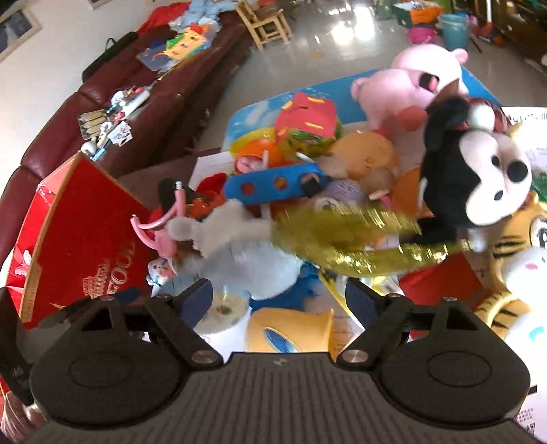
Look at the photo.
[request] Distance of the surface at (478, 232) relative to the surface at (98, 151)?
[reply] About 161.9 cm
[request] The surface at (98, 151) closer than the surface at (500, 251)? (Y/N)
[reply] N
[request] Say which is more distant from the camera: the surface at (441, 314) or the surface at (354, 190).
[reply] The surface at (354, 190)
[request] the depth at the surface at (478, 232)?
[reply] About 19.7 cm
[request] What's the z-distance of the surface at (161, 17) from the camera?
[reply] About 176.7 cm
